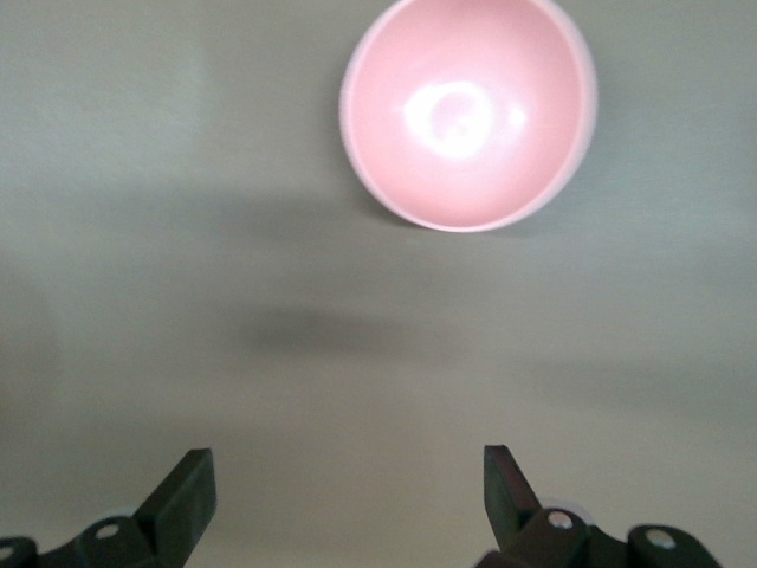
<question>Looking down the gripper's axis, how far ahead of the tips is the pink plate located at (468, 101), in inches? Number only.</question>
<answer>5.6</answer>
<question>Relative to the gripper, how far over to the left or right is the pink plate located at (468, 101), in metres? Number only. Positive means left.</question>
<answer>-0.067</answer>
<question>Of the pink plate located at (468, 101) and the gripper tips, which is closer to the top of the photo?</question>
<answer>the pink plate located at (468, 101)</answer>
